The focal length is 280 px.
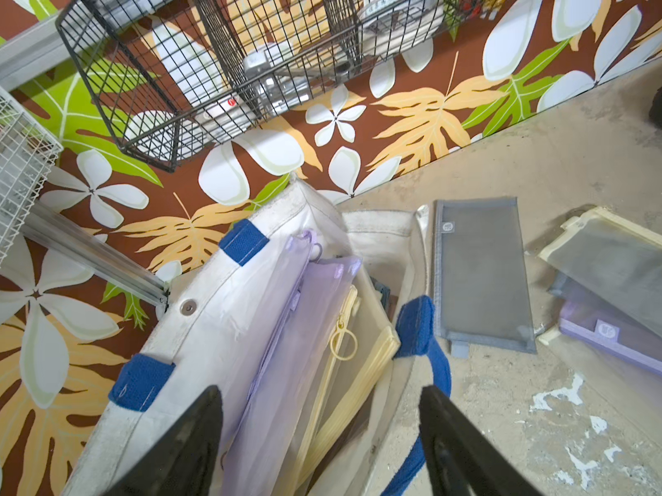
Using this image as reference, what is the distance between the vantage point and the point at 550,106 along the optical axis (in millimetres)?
560

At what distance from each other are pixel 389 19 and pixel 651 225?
1.393ft

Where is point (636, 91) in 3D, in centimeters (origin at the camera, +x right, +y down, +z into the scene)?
(52.7, -25.4, 49.8)

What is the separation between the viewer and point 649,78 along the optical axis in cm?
50.5

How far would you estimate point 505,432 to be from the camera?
319 mm

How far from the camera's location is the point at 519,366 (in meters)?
0.346

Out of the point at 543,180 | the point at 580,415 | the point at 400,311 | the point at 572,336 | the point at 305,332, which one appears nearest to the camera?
the point at 400,311

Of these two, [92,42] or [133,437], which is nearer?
[133,437]

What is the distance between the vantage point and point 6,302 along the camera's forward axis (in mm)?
358

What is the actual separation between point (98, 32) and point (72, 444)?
48.6 cm

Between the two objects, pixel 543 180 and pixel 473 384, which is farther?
pixel 543 180

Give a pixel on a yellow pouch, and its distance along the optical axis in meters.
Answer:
[360,343], 0.223 meters

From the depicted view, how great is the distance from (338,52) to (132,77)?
0.267 m

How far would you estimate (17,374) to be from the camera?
1.128 feet

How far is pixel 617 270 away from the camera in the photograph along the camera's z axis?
1.122 feet

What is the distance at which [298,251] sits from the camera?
30.0 centimetres

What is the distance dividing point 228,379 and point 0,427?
0.282 m

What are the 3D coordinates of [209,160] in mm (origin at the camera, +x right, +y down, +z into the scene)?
(-199, -133, 447)
